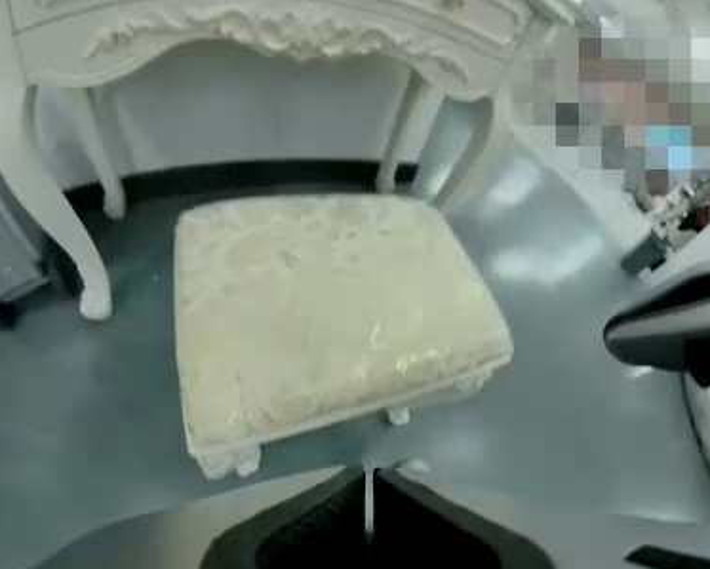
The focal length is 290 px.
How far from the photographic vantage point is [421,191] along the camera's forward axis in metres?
1.232

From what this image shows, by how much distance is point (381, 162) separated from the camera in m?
1.107

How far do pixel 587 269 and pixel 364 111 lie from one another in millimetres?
1251

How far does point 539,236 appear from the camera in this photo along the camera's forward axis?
124.5 centimetres

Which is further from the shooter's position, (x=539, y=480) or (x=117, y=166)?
(x=117, y=166)

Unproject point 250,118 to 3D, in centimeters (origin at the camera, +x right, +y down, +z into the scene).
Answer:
(-31.5, -50.9, 80.8)

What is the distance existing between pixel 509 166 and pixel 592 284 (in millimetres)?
957

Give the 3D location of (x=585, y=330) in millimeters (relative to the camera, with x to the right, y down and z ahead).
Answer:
(899, 153, 925)

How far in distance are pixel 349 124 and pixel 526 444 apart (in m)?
1.124

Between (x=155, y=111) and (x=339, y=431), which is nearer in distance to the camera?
(x=339, y=431)

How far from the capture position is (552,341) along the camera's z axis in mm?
848

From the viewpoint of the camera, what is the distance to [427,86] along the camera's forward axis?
0.798 meters

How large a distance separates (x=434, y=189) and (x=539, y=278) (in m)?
0.597

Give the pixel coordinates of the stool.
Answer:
(322, 311)

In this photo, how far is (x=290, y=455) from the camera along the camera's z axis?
1.701 ft

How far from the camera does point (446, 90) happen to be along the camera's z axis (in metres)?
0.481

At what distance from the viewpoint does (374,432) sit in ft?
1.898
